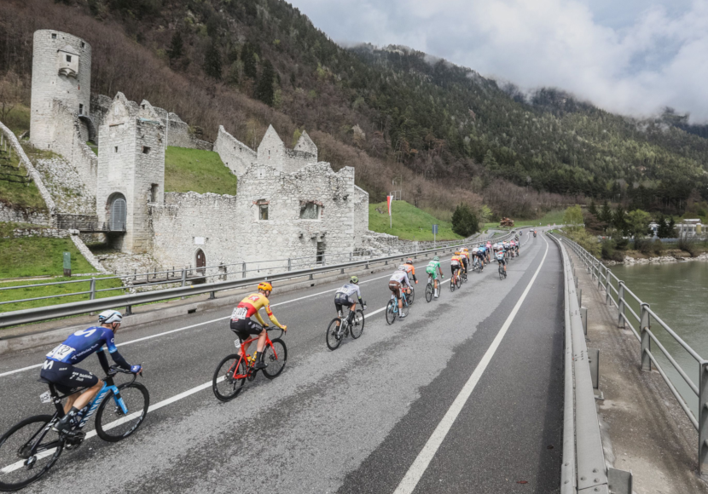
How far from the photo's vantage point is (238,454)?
4.00 meters

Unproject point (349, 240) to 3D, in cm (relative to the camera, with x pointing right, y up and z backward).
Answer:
(-29, 40, -2261)

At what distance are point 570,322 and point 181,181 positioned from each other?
4411cm

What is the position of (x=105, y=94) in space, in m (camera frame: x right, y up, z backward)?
(-38.56, 23.75, -56.44)

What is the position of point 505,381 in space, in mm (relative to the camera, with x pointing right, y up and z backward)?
(2483, -2218, -5969)

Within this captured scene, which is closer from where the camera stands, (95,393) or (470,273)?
(95,393)

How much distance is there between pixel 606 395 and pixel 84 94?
184 ft

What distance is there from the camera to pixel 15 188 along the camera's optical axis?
91.1 feet

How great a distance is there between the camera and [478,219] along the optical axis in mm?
73188

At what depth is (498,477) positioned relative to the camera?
3.60m

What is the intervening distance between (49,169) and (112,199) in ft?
28.1

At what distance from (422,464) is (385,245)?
98.0 feet

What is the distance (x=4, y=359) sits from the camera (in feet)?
22.6

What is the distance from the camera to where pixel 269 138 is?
1849 inches

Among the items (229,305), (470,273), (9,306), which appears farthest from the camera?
(470,273)

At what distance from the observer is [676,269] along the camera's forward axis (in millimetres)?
57219

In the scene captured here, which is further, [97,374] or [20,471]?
[97,374]

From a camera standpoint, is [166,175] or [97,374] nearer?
[97,374]

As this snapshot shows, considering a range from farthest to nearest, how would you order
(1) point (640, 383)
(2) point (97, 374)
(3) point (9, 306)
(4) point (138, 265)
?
1. (4) point (138, 265)
2. (3) point (9, 306)
3. (2) point (97, 374)
4. (1) point (640, 383)

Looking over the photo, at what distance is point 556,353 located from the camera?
7344 millimetres

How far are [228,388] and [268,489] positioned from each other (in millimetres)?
2256

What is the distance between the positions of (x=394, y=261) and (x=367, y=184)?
1738 inches

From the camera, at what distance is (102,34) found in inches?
2598
